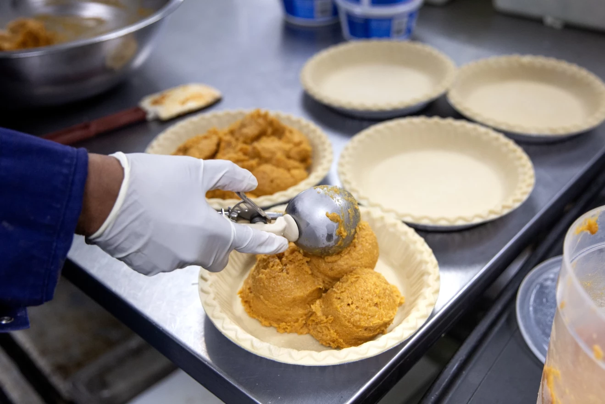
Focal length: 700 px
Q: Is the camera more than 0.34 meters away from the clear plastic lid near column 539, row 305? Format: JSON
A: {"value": true}
